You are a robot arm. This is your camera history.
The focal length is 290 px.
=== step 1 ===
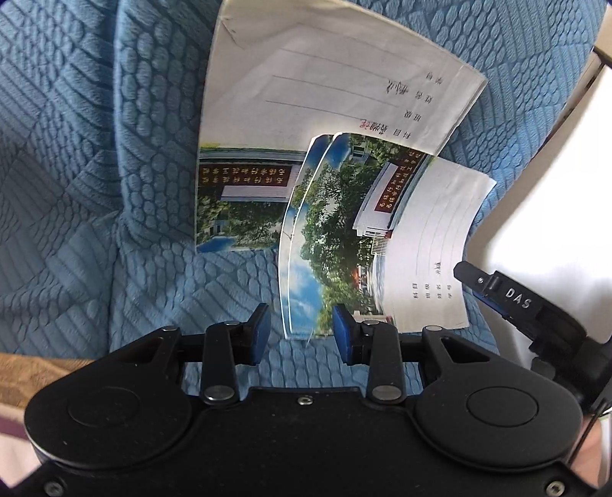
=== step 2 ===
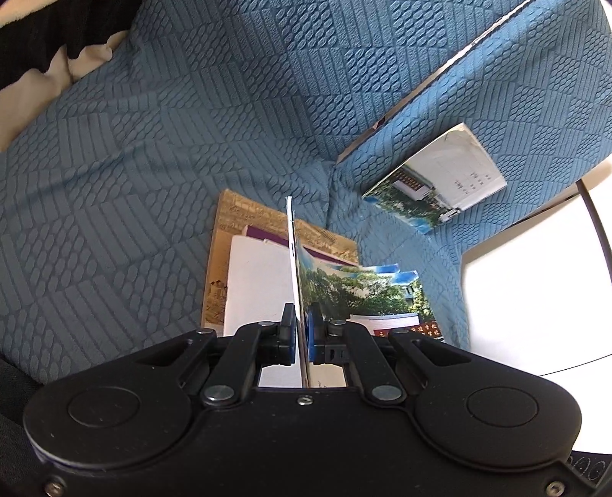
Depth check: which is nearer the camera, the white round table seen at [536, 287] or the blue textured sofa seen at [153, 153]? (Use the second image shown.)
That would be the blue textured sofa.
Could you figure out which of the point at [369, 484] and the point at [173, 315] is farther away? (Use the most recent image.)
The point at [173, 315] is the more distant one.
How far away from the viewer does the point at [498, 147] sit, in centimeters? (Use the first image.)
Its depth is about 21 centimetres.
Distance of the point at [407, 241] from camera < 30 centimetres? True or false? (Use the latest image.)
False
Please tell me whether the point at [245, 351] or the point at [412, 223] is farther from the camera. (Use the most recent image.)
The point at [412, 223].
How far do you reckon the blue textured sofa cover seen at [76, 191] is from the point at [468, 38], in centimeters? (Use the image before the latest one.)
~30 centimetres
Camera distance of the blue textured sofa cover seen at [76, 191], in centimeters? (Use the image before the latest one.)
Its depth is about 17 centimetres.
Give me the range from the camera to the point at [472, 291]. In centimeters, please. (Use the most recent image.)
Estimated at 60 centimetres.
